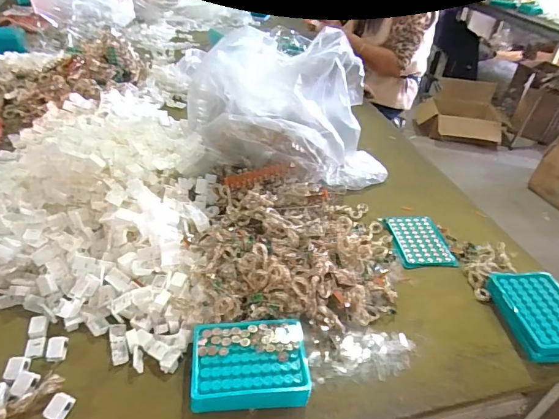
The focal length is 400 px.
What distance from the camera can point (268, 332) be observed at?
19.33 inches

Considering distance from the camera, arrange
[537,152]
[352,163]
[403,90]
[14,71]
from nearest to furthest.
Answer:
[352,163]
[14,71]
[403,90]
[537,152]

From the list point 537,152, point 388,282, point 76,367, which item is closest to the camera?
point 76,367

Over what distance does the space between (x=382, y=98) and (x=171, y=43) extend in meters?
0.819

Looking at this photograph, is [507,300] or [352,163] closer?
[507,300]

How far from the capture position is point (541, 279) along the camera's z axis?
59.7 cm

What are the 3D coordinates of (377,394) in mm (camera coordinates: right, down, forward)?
(116, 220, 477)

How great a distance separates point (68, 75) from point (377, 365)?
2.816 feet

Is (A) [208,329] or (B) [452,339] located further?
(B) [452,339]

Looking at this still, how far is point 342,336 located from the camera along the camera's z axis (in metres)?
0.532

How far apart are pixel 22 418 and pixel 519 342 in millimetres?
602

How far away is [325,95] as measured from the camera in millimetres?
667

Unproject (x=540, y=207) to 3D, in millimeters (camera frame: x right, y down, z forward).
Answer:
(1261, -11, 1933)

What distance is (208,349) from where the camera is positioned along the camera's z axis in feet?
1.534

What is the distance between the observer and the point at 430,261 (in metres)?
0.653

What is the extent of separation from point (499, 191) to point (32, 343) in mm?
2135

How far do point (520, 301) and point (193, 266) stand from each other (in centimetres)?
46.1

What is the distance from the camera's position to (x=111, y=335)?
1.643 ft

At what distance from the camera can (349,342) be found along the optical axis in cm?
52.8

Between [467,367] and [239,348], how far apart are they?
292 millimetres

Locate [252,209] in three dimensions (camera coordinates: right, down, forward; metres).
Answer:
(-0.042, -0.001, 0.624)

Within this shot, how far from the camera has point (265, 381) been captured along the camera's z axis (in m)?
0.446
